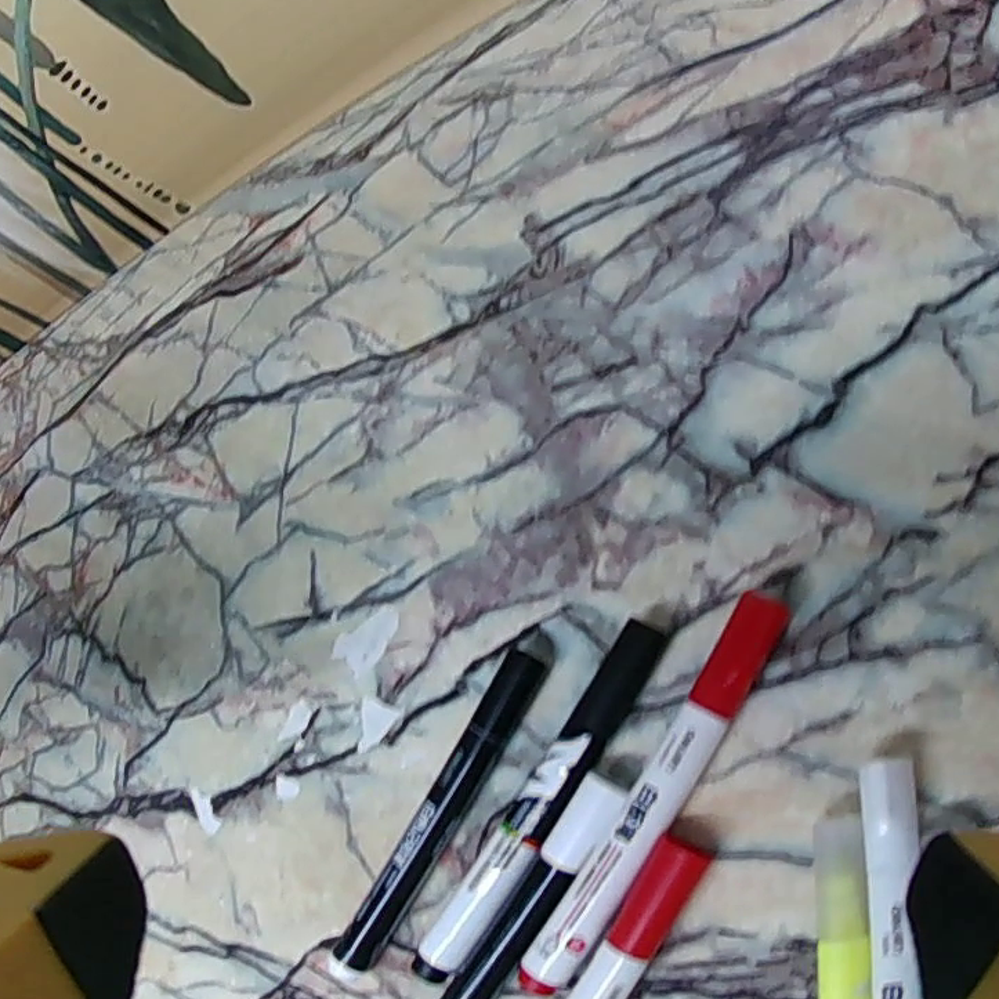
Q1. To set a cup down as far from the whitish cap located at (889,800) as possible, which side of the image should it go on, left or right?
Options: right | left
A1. left

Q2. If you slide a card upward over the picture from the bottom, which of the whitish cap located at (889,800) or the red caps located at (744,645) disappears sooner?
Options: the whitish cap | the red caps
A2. the whitish cap

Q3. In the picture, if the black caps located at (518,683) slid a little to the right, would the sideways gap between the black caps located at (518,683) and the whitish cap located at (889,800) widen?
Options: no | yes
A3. no

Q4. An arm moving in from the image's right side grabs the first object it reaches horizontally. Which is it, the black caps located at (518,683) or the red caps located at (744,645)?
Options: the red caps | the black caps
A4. the red caps

